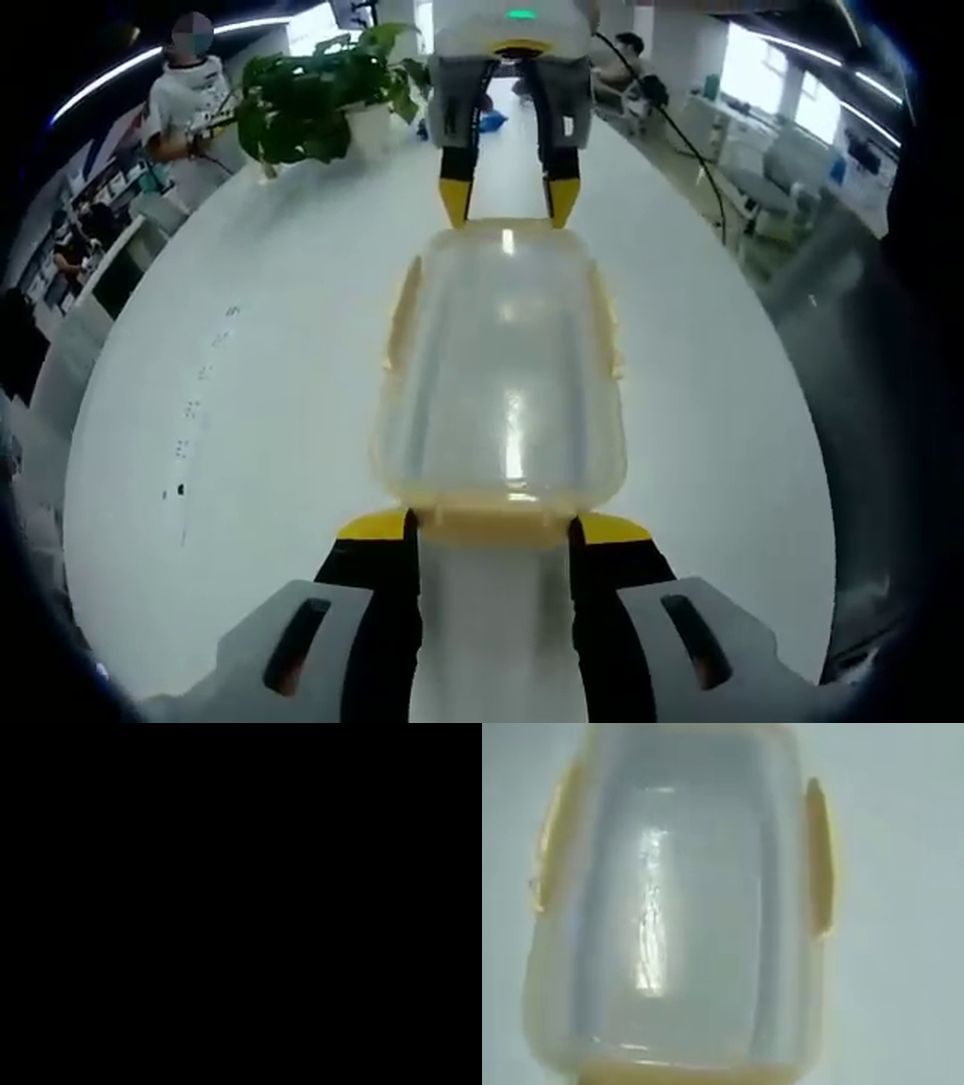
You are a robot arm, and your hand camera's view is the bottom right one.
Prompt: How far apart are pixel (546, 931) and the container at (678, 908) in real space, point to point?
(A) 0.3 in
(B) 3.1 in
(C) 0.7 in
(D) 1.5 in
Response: B

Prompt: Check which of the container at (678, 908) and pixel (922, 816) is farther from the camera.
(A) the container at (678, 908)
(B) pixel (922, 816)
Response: B

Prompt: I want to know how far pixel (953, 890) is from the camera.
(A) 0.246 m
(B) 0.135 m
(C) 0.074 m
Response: A

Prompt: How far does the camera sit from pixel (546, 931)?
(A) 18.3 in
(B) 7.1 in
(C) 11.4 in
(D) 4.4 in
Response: B

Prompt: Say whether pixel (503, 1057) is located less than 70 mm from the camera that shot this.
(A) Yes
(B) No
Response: B

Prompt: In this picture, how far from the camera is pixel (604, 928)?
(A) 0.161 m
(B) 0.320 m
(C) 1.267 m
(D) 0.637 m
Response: A

